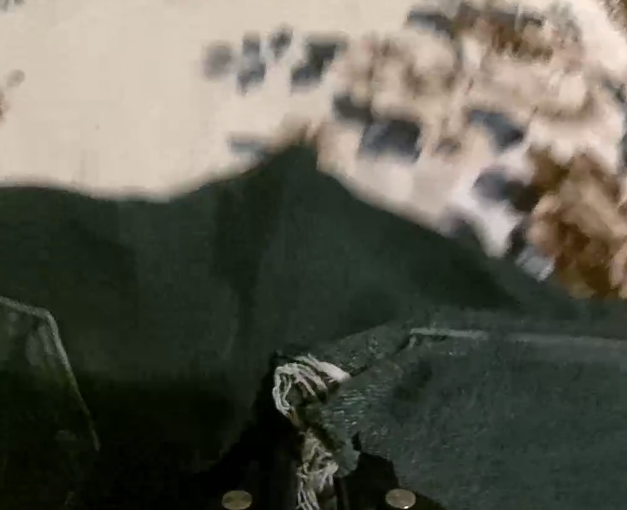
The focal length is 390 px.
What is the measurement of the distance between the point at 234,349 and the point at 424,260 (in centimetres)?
9.4

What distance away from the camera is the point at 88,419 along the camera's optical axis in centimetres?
12.6

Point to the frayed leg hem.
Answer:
(310, 395)

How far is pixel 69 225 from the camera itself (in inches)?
5.96

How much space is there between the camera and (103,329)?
0.461 feet

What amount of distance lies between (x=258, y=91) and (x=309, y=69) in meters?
0.04

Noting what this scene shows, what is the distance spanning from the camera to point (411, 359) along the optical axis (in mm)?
148

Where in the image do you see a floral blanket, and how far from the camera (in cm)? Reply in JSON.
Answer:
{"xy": [109, 106], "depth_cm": 18.6}

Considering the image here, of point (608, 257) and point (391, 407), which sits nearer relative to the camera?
point (391, 407)

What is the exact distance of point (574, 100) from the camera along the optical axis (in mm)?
253

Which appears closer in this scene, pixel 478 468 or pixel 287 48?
pixel 478 468

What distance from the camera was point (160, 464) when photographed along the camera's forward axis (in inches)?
4.76

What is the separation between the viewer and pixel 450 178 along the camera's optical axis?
19.6cm

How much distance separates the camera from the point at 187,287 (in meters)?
0.15

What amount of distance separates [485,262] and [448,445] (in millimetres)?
91

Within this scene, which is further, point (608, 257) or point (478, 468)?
point (608, 257)

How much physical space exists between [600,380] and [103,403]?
24.4cm

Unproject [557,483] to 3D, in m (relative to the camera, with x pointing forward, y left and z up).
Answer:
(0.141, -0.129, -0.112)

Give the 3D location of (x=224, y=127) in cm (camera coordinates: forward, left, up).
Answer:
(18.7, 4.5, 6.7)
